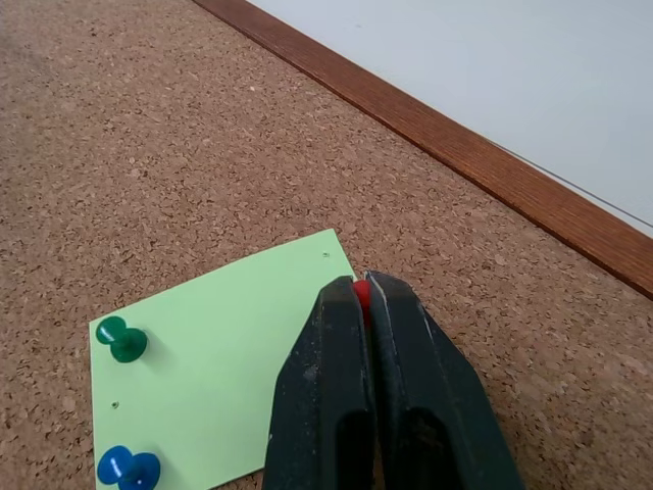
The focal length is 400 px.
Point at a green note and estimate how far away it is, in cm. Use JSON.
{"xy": [219, 357], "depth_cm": 9.9}
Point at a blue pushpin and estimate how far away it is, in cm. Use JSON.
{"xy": [128, 470], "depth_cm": 8.1}
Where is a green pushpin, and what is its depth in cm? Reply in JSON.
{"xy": [123, 339], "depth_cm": 9.6}
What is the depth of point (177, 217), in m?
0.12
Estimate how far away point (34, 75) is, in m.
0.17
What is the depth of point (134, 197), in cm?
13.0
